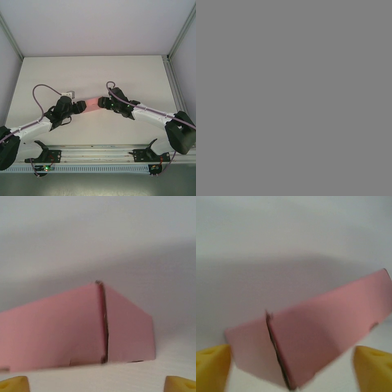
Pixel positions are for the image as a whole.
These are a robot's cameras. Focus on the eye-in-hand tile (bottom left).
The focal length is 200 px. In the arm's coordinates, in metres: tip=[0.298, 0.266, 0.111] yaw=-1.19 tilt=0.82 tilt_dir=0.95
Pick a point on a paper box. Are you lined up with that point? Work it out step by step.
Paper box: pixel (35, 334)
Where the gripper would land if lowered straight down: (152, 368)
Error right in the picture ≈ -0.030 m
Error up in the picture ≈ 0.024 m
Picture right, in the arm's axes = (cos(yaw), sin(yaw)) = (cos(-1.19), sin(-1.19)) = (0.372, -0.928)
Picture up, in the arm's axes = (-sin(yaw), cos(yaw)) = (0.928, 0.372)
Move = error right · picture right + error up · picture up = -0.030 · (0.372, -0.928) + 0.024 · (0.928, 0.372) = (0.011, 0.037) m
New position = tip + move = (0.298, 0.266) + (0.011, 0.037) = (0.309, 0.303) m
Distance to move = √(0.011² + 0.037²) = 0.039 m
Lined up (within 0.02 m)? 0.039 ≥ 0.02, so no
